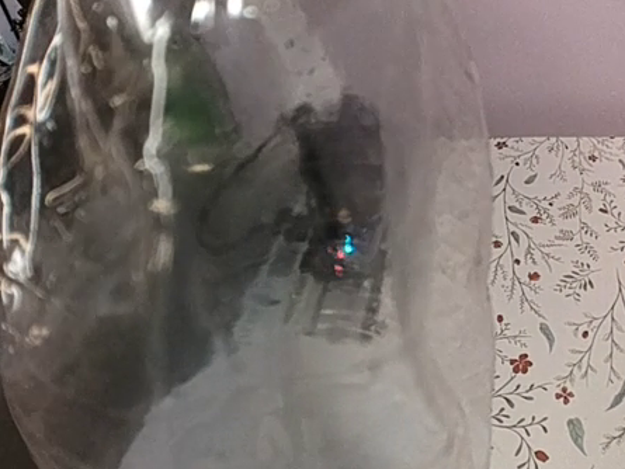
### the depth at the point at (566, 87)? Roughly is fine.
Depth: 57 cm.

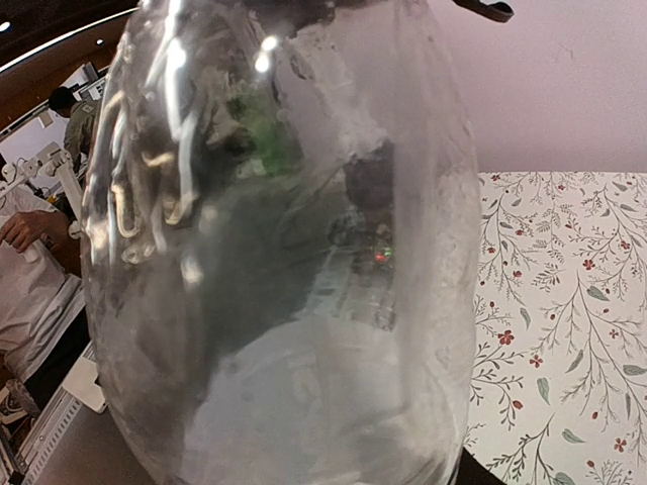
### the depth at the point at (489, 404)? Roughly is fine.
Depth: 29 cm.

